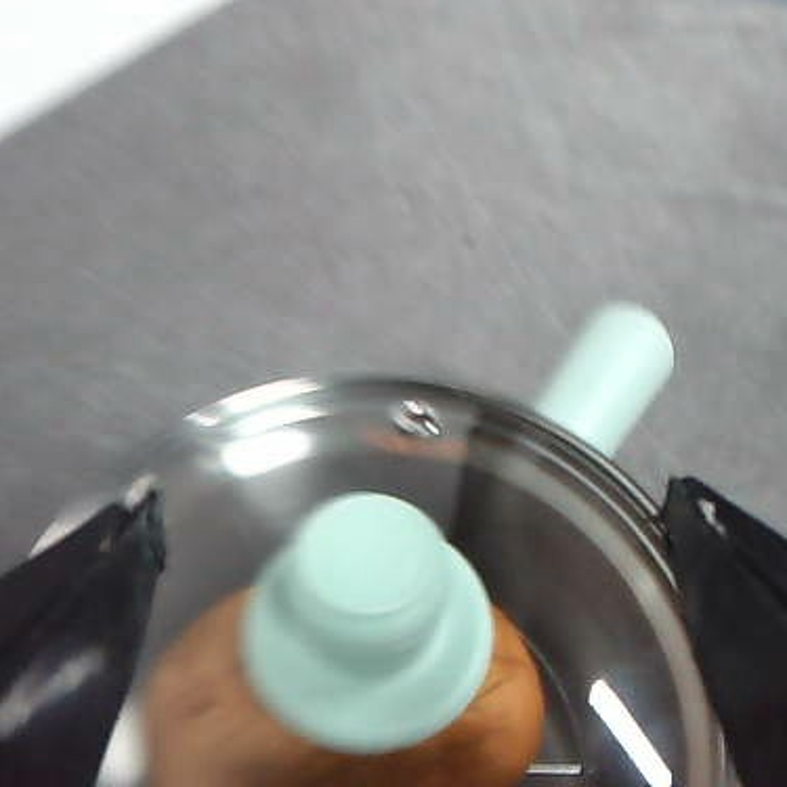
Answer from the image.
the orange-brown potato at <221, 704> vertical alignment error from the gripper axis, hand camera - 0.09 m down
required lateral move for the orange-brown potato at <221, 704> - left
the orange-brown potato at <221, 704> ahead of fingertips along the gripper's axis - 0.06 m
